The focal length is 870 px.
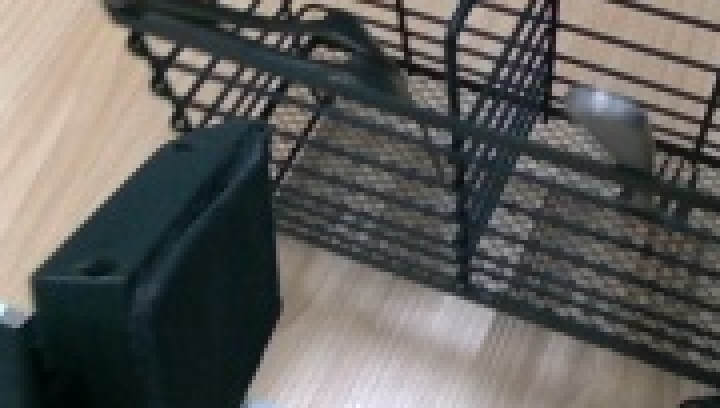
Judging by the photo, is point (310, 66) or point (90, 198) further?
point (90, 198)

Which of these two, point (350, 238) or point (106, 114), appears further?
point (106, 114)

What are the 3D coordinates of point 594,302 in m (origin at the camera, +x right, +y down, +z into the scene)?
(0.083, 0.035, 0.298)

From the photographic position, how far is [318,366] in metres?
0.309

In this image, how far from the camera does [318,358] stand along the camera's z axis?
0.310 meters

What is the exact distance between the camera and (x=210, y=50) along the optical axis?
0.720 feet

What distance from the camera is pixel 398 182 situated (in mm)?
337

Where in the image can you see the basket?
[530, 154]

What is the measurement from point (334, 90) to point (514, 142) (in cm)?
4.4

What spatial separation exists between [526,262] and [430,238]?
0.118 feet

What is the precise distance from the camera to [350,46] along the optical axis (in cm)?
27.9

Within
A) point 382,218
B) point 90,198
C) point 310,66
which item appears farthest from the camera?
point 90,198

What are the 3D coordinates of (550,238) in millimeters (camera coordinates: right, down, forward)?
(70, 13, 313)

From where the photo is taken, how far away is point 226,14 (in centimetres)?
24.7

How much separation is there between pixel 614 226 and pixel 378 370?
0.100 m

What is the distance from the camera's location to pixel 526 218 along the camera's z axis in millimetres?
318

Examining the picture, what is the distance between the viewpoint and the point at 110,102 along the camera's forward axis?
15.18 inches

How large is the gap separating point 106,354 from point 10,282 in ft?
0.963
